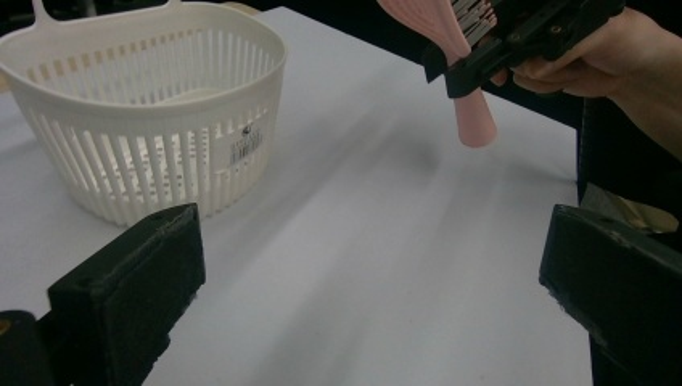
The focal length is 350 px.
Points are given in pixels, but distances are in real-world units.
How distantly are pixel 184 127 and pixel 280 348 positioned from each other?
0.441ft

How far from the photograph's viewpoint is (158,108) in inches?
6.60

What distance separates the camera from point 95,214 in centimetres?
23.4

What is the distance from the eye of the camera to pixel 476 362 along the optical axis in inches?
8.71

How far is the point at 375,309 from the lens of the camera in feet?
0.762

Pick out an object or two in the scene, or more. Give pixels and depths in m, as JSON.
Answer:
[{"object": "white slatted basket", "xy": [145, 121], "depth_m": 0.170}]

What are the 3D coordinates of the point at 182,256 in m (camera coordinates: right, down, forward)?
(-0.036, 0.014, 0.078)

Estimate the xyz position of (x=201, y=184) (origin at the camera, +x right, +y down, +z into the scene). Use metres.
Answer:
(-0.089, -0.006, 0.222)

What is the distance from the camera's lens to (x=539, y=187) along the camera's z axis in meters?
0.373

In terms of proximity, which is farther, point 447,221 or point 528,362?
point 447,221

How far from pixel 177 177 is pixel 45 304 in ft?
0.320

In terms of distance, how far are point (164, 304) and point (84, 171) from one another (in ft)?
0.545

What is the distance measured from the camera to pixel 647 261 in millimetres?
62

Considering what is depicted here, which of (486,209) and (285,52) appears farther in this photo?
(486,209)

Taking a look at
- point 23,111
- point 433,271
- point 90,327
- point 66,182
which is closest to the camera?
point 90,327

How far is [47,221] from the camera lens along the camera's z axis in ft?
0.736

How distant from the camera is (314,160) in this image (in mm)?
328

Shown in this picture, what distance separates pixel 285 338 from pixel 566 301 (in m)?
0.164
